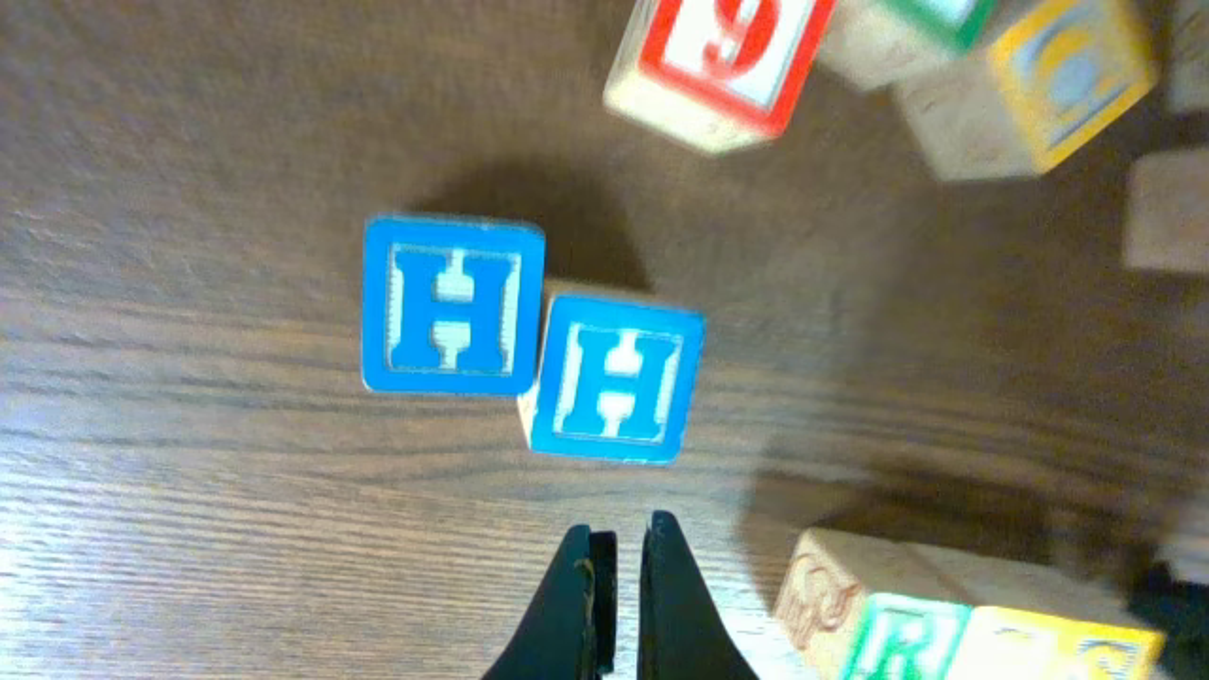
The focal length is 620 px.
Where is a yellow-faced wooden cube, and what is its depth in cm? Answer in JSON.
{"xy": [1005, 110], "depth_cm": 12.6}
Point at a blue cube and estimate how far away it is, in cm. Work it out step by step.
Position in the image: (450, 295)
Opposite edges: (449, 394), (455, 218)
Size in pixels = √((455 - 449)² + (394 - 218)²) = 176 px
Physical size ≈ 3.1 cm
Distance from the camera = focal length × physical size / size in pixels = 620 × 3.1 / 176 = 10.9 cm
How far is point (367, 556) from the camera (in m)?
0.147
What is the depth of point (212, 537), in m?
0.138
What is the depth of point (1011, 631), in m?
0.149
